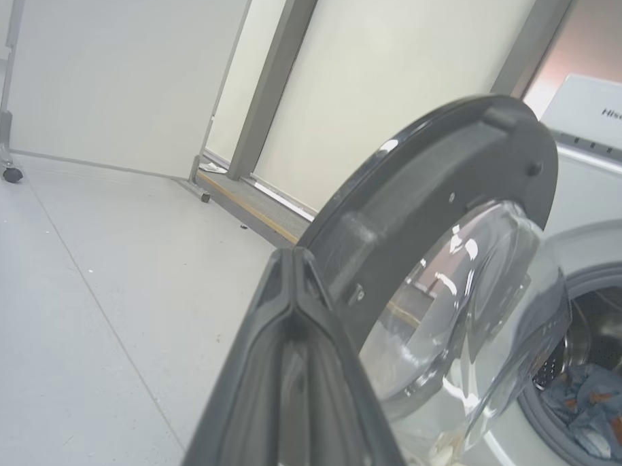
the spot at (589, 180) camera range (inches): 19.1
depth reading for the spot at (615, 211) (inches): 18.5
the spot at (576, 288) → the spot at (590, 453) length (inches): 11.0
